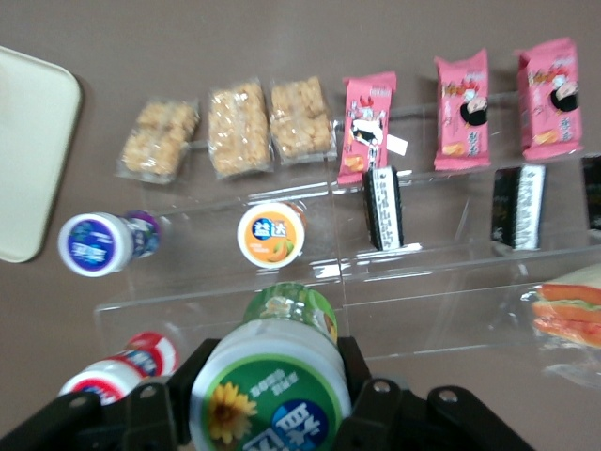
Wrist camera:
Which is more close to camera, the spot at pixel column 46, row 413 or the gum at pixel column 270, row 394?
The spot at pixel column 46, row 413.

i need the depth for the spot at pixel column 108, row 38
46.2 cm.

Which one is closer up, the spot at pixel column 327, row 139 or the spot at pixel column 557, row 297?
The spot at pixel column 557, row 297.

Seen from the camera, which is farther off, the spot at pixel column 309, row 421 or the spot at pixel column 365, row 248?
The spot at pixel column 365, row 248.

